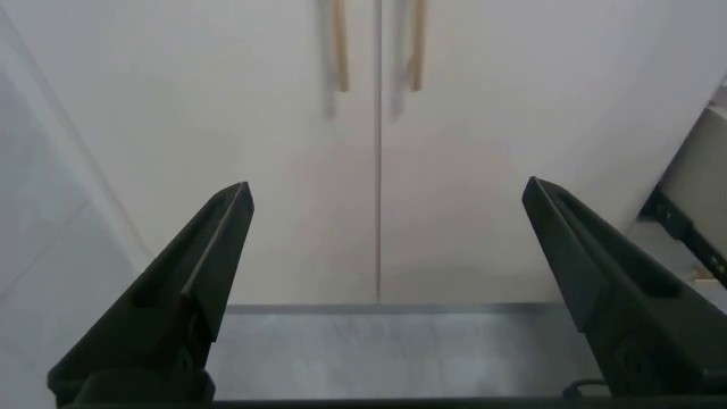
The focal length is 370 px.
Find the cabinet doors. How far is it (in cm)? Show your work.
Position in the image: (489, 170)
Edges: (383, 152), (675, 152)
Size in pixels = 675 − 383 = 292 px
Physical size ≈ 39.3 cm
Distance = focal length × physical size ÷ size in pixels = 370 × 39.3 ÷ 292 = 49.8 cm
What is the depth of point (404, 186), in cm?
52.2
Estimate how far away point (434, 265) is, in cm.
64.8
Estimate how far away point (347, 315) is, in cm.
83.4
